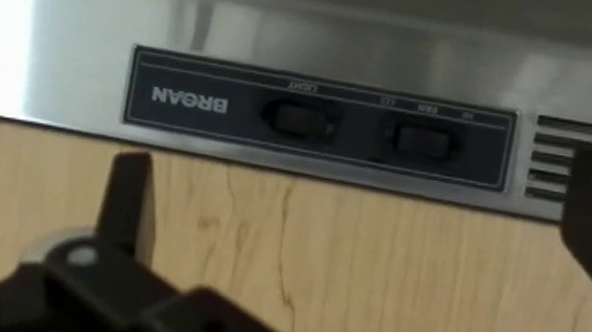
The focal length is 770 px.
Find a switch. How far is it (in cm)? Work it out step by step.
Pixel: (417, 141)
Edge pixels: (393, 137), (451, 147)
Size in the image = √((451 − 393)² + (147 − 137)²) = 59 px
Actual size ≈ 2.1 cm
Distance from the camera = focal length × actual size / size in the image = 770 × 2.1 / 59 = 27.4 cm
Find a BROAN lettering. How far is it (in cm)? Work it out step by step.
Pixel: (170, 96)
Edge pixels: (152, 93), (227, 106)
Size in the image = √((227 − 152)² + (106 − 93)²) = 76 px
Actual size ≈ 2.9 cm
Distance from the camera = focal length × actual size / size in the image = 770 × 2.9 / 76 = 29.4 cm
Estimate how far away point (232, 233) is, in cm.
29.5
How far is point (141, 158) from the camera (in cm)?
14.8
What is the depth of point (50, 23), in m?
0.30
